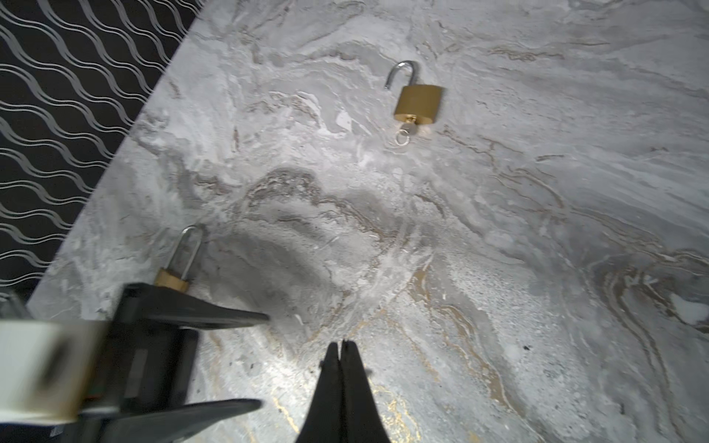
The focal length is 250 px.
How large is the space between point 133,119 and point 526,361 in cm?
80.3

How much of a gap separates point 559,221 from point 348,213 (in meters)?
0.208

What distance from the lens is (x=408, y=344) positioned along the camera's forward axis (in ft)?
0.795

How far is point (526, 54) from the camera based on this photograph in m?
0.285

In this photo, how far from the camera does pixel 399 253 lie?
0.885 ft

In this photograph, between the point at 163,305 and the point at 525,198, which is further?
the point at 525,198

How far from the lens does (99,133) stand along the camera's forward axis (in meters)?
0.528

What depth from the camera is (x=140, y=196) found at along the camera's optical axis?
0.443 m

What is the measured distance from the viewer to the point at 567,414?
19.4cm

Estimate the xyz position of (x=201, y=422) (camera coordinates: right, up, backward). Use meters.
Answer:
(-0.086, -0.119, -0.152)

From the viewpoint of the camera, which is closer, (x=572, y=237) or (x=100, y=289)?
(x=572, y=237)

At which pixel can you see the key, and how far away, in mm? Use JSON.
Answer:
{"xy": [407, 129], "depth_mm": 307}

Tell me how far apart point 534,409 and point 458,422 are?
0.200 feet

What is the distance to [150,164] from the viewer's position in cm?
46.1

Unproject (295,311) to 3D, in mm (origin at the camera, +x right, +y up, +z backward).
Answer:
(-53, -106, -289)

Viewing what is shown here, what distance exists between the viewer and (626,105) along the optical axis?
0.784 feet

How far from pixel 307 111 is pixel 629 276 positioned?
38.5 cm
